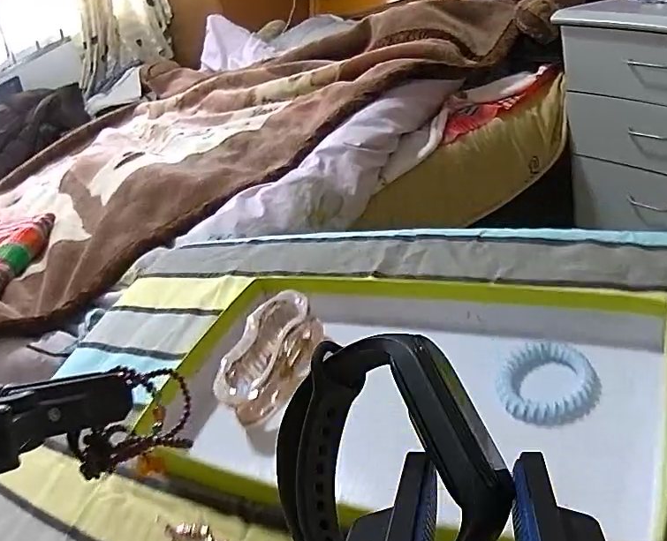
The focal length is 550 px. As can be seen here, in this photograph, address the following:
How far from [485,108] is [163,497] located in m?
0.908

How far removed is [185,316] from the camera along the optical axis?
0.441 meters

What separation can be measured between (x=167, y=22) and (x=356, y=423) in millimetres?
2751

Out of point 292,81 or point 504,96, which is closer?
point 504,96

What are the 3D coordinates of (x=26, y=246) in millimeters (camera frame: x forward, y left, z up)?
(875, 565, 58)

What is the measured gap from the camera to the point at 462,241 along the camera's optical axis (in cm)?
40.9

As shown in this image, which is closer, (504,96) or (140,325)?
(140,325)

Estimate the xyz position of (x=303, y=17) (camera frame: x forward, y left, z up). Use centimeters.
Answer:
(219.3, 18.1, 109.5)

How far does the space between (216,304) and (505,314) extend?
0.238 metres

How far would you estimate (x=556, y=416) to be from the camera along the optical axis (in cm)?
24.6

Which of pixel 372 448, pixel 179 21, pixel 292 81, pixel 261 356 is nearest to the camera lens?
pixel 372 448

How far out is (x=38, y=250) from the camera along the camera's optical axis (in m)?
0.894

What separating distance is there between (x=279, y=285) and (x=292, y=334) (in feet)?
0.253

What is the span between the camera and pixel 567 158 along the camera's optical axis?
1.073m

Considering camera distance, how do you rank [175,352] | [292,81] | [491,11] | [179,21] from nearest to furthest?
[175,352]
[491,11]
[292,81]
[179,21]

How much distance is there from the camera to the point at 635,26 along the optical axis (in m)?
0.767

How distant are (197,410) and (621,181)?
37.04 inches

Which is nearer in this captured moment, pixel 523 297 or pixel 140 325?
pixel 523 297

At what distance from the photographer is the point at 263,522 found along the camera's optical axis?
0.827 feet

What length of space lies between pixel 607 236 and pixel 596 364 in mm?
139

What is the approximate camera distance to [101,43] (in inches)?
95.18

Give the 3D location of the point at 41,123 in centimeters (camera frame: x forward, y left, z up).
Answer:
(218.4, 137.0, 68.6)

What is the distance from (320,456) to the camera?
0.438 ft
